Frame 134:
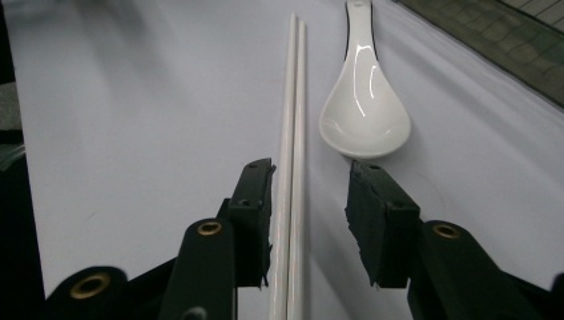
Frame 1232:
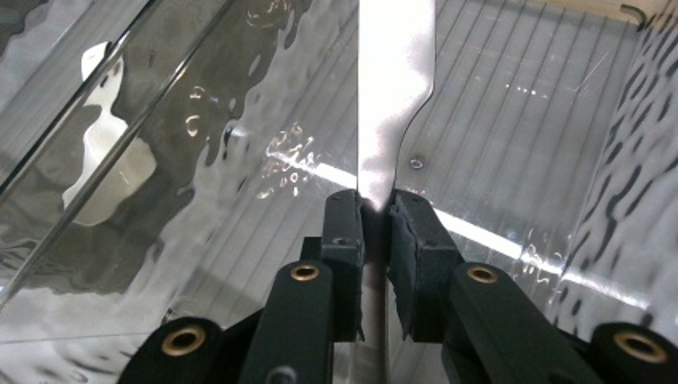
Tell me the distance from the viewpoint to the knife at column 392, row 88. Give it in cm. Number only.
9.5
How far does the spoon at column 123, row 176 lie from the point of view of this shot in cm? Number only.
11.2
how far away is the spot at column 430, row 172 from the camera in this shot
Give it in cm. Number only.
16.9
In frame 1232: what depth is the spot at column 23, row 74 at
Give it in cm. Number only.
22.8
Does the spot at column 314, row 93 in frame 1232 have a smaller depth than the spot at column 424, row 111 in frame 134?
no
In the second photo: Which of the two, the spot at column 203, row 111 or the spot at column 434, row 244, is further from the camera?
spot at column 203, row 111
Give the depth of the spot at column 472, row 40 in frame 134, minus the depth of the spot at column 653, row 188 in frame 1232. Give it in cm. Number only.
5.2
